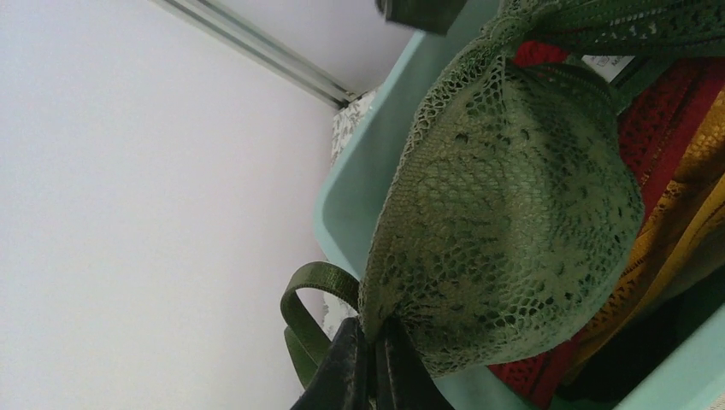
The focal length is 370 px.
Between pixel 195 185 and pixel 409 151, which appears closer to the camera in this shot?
pixel 409 151

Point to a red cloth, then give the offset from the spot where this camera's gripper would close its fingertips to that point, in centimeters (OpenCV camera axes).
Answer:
(675, 112), offset (11.7, -6.9, 4.4)

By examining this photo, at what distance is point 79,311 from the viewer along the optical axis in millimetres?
292

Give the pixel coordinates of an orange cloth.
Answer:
(685, 222)

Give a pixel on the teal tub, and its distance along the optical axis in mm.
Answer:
(362, 179), 266 mm

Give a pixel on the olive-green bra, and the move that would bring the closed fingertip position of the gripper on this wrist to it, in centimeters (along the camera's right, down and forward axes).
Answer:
[505,214], offset (3.1, -3.2, -1.1)

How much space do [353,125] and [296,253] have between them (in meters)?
0.19

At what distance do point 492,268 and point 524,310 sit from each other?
0.01 m

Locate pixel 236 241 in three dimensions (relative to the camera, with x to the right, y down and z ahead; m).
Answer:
(-0.140, 0.041, 0.406)

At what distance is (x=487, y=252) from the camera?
8.4 cm

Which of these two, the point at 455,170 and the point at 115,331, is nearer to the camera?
the point at 455,170

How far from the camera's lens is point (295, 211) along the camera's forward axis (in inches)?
18.74

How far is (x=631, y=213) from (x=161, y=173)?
0.39 meters

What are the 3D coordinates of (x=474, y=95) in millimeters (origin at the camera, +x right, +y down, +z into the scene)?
(26, -26, 87)

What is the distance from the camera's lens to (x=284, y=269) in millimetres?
442

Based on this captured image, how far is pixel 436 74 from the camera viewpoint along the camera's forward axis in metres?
0.25

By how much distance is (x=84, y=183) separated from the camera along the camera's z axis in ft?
1.04

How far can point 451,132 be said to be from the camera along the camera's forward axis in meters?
0.08

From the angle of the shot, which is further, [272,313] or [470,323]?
[272,313]

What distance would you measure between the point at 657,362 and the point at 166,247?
0.37m

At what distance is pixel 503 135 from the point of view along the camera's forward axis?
3.37 inches
